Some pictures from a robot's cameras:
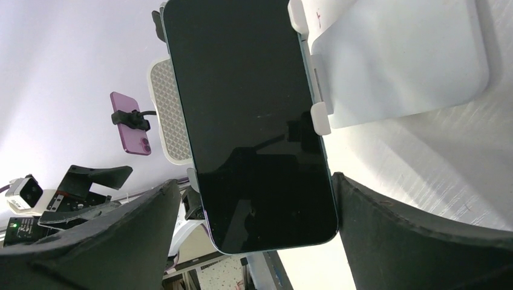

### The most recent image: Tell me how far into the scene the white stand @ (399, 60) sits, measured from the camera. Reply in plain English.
The white stand @ (399, 60) sits about 13 centimeters away.

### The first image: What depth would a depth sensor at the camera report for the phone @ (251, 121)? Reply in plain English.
14 centimeters.

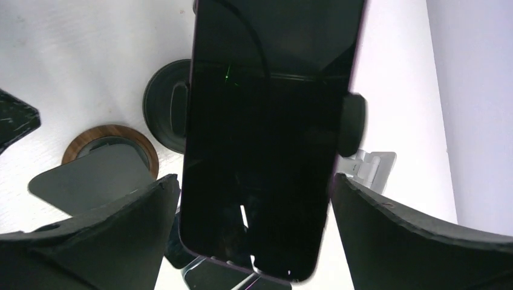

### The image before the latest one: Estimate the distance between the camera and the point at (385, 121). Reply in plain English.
That's 15 centimeters.

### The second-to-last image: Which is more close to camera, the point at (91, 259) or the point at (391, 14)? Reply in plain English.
The nearer one is the point at (91, 259).

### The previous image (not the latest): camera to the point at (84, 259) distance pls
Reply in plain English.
I'd say 7 centimeters.

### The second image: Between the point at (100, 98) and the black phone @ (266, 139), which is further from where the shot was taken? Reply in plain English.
The point at (100, 98) is farther.

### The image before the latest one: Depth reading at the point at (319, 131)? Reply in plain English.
Estimated at 13 centimeters.

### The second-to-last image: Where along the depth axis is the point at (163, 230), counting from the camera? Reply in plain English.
It's roughly 12 centimeters from the lens.

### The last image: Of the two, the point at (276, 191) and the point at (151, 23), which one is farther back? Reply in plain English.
The point at (151, 23) is deeper.

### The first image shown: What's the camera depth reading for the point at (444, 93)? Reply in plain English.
I'd say 11 centimeters.

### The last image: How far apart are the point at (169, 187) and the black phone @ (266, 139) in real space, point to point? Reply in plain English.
It comes to 6 centimeters.

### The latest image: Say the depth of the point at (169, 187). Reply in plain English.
Maybe 13 centimeters.

